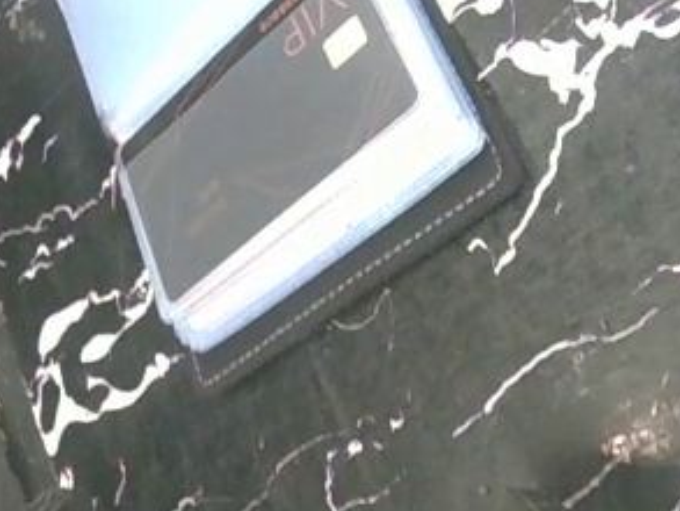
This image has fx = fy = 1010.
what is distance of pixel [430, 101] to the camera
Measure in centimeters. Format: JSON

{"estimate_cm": 22.9}

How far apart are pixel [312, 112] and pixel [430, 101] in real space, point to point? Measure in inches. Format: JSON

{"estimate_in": 1.3}

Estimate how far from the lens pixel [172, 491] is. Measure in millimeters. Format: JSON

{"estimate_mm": 278}

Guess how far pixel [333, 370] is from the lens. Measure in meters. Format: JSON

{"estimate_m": 0.254}

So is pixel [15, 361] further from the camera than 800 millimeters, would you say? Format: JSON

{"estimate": false}

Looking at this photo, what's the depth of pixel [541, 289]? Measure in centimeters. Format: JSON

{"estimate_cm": 22.6}

